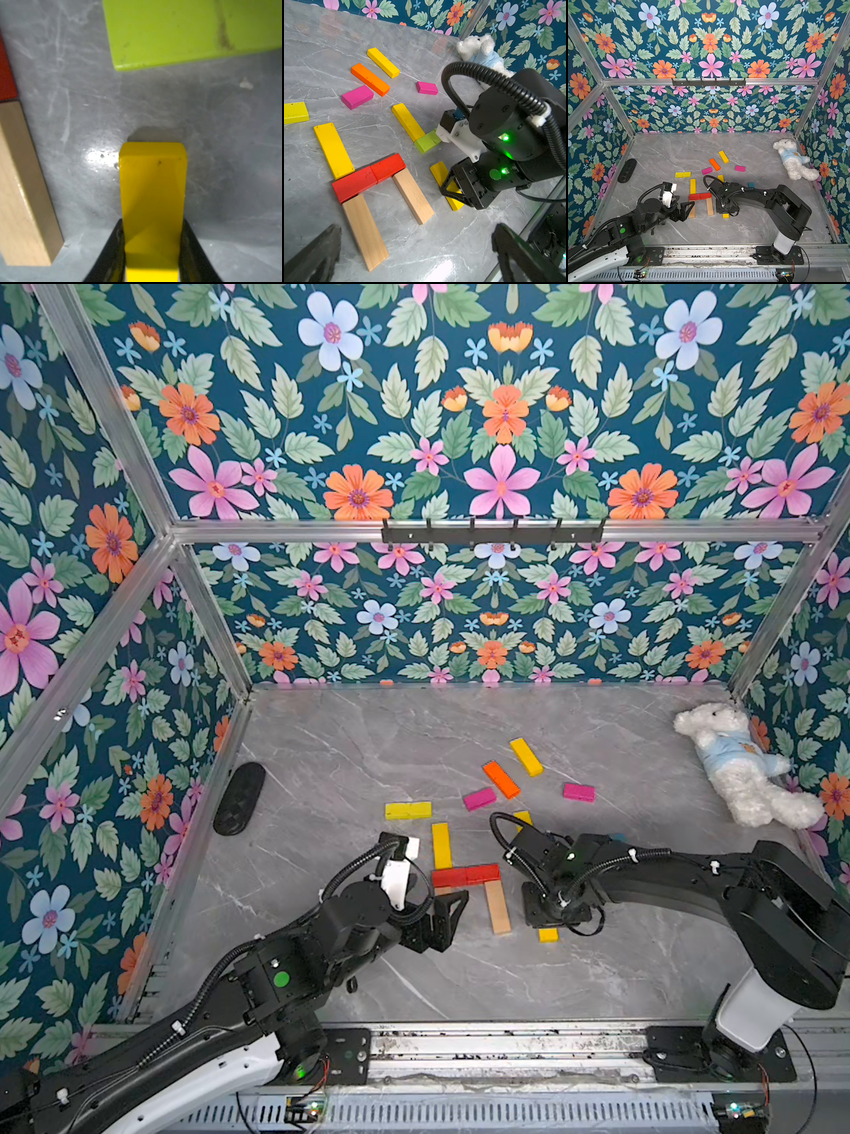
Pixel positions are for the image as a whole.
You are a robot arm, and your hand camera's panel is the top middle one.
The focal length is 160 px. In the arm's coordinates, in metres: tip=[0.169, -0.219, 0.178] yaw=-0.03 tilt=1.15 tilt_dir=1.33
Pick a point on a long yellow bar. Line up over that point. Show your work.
Long yellow bar: pixel (333, 150)
Going straight down, the gripper lands at: (371, 250)
Offset right in the picture: about -0.083 m
Offset up in the picture: about 0.124 m
Picture right, in the arm's axes = (cos(yaw), sin(yaw)) = (cos(-0.03), sin(-0.03)) = (1.000, -0.030)
Picture up, in the arm's axes = (-sin(yaw), cos(yaw)) = (0.030, 1.000)
Move = offset right * picture right + offset up * picture up = -0.083 * (1.000, -0.030) + 0.124 * (0.030, 1.000) = (-0.079, 0.126) m
Goal = tip + move = (0.169, -0.219) + (-0.079, 0.126) = (0.090, -0.093) m
Distance to move = sqrt((-0.079)^2 + 0.126^2) = 0.149 m
Already lined up (within 0.02 m)? 0.149 >= 0.02, so no
